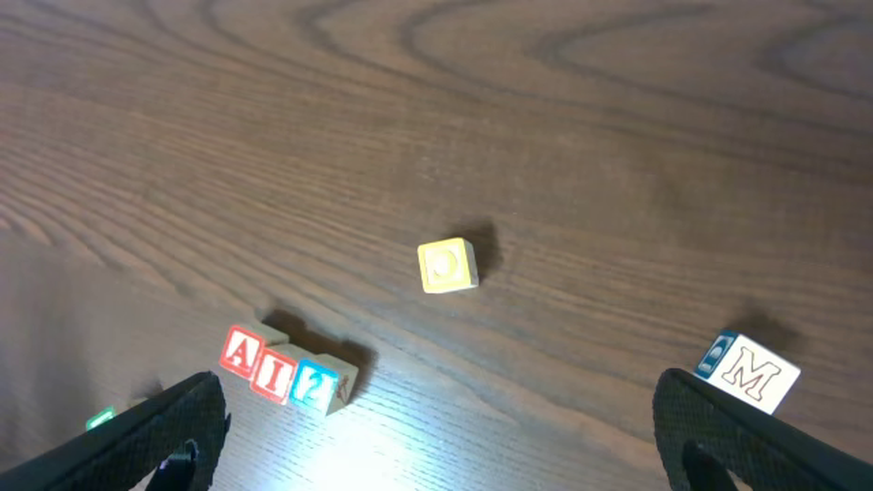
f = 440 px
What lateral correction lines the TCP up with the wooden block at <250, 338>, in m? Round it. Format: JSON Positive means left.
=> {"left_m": 0.13}
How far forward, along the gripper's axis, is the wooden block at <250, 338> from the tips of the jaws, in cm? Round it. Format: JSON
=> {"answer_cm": 18}
